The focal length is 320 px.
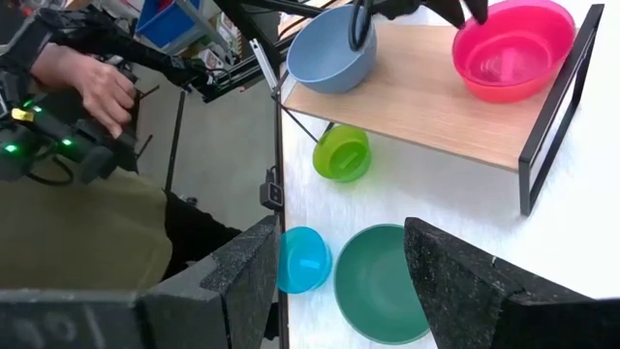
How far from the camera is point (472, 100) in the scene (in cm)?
40.2

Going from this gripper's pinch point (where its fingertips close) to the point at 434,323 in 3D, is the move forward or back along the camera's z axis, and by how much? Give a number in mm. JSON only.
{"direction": "back", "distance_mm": 27}

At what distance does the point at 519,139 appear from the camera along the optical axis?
353mm

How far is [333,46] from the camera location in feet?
1.735

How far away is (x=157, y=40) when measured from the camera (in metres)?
2.714

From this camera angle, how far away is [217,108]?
8.934 feet

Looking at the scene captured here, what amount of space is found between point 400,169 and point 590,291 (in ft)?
1.016

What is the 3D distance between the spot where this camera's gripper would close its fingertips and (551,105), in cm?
33.0

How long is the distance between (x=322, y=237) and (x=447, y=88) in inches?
13.39

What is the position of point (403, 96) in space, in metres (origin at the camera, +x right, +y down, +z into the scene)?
(0.131, -0.117, 0.459)

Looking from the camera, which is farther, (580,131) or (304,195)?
(304,195)

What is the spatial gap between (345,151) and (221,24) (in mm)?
3001

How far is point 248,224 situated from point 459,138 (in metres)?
1.737

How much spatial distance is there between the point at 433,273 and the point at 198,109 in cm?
307.2

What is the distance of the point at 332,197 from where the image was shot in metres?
0.630

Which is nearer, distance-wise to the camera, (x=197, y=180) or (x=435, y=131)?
(x=435, y=131)

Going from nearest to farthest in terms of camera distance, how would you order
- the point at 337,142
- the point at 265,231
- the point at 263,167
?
the point at 265,231 < the point at 337,142 < the point at 263,167

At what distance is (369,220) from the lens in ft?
1.868

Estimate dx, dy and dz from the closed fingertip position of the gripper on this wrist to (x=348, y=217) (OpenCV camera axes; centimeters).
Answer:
(5.4, 6.0, 48.4)

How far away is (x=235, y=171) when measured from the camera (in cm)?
225.9

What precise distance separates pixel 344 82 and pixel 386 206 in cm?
23.3

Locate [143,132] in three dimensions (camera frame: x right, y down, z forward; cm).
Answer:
(-178.3, -45.9, 324.7)

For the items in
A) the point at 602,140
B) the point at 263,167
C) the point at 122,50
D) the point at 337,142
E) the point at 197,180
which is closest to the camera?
the point at 602,140

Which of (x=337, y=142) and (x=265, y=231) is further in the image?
(x=337, y=142)

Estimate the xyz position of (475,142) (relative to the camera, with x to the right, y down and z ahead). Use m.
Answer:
(0.196, -0.040, 0.378)

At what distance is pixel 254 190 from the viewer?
6.814 feet

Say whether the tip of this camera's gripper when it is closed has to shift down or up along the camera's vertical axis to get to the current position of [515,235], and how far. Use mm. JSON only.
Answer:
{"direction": "down", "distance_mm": 66}
